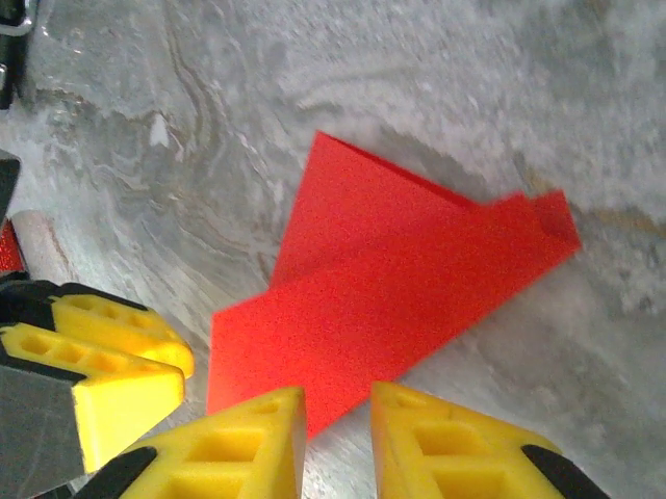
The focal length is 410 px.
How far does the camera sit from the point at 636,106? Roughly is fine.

8 cm

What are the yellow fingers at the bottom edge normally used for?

They are normally used for grasping and holding objects.

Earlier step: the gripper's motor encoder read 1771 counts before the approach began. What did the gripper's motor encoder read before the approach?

It read 1771 counts.

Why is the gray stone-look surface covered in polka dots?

It isn't; it has swirling, marbled streaks.

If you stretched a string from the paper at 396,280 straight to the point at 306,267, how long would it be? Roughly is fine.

4 cm

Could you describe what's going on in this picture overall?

A folded piece of bright red, paper-like material lies on a gray, marbled surface. Yellow and black gripper fingers reach in from the bottom edge, and another yellow and black gripper-like tool is at the left. Parts of a few dark objects and a bit of something red show along the left edge.

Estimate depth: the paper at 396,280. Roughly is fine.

12 cm

